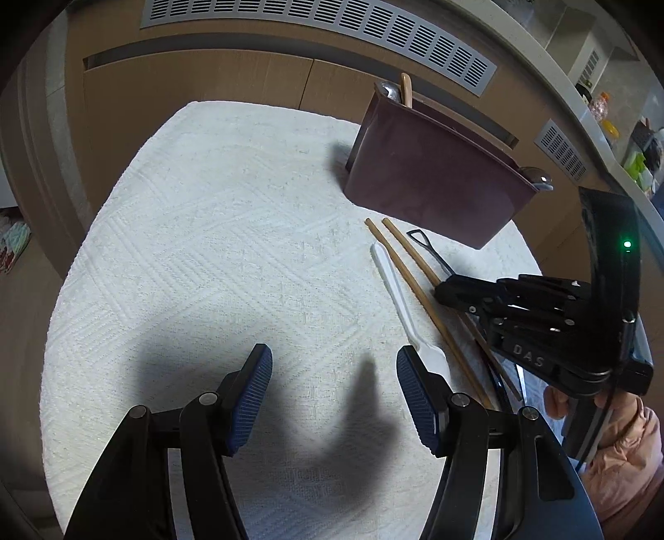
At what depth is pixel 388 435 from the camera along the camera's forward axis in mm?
126

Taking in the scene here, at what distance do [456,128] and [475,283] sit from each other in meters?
0.175

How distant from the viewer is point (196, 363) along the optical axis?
11.7 centimetres

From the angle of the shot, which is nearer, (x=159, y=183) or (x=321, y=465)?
(x=321, y=465)

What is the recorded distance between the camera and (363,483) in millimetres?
106

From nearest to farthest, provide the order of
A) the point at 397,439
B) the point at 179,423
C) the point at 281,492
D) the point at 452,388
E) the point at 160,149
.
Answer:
the point at 179,423
the point at 281,492
the point at 397,439
the point at 452,388
the point at 160,149

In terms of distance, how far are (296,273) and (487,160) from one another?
0.606 feet

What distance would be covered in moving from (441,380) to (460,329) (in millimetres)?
121

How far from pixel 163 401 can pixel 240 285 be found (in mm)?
83

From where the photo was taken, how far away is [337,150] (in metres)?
0.285

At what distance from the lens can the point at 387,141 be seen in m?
0.179

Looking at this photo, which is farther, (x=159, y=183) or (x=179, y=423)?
(x=159, y=183)

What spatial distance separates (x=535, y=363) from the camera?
0.355ft

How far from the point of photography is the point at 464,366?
169 millimetres

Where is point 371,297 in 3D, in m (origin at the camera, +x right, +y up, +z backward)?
(0.027, -0.012, -0.177)

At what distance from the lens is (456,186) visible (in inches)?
7.87

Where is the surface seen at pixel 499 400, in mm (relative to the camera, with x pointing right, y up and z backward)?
(136, -98, -160)
